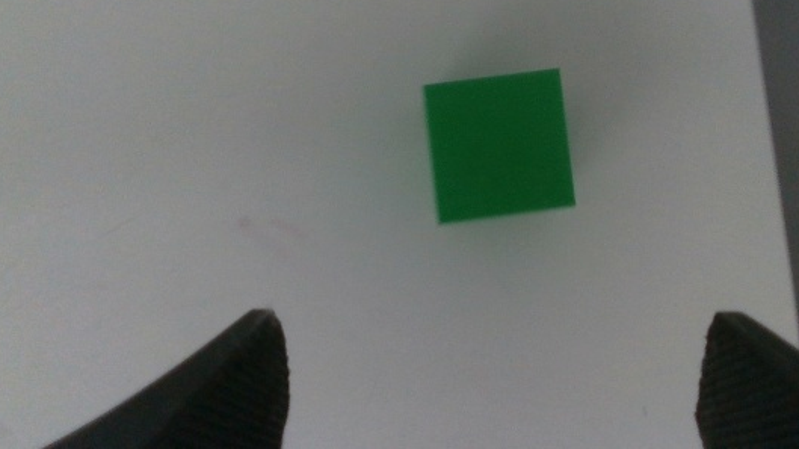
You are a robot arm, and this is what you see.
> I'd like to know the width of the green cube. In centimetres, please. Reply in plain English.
In reality, the green cube is 4.9 centimetres wide.
